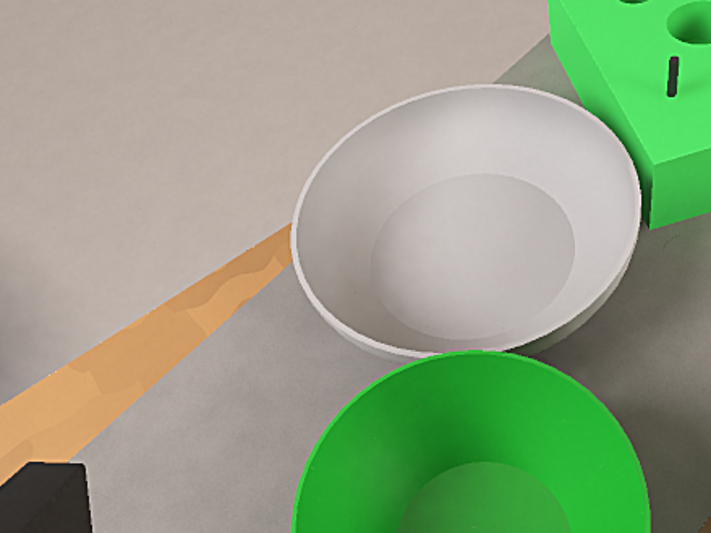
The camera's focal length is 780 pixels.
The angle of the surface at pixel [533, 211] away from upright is 90°.
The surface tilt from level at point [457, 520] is 0°.
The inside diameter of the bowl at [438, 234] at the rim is 154 mm.
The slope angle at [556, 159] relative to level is 37°.
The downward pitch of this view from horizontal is 50°.
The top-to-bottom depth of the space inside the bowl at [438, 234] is 35 mm.
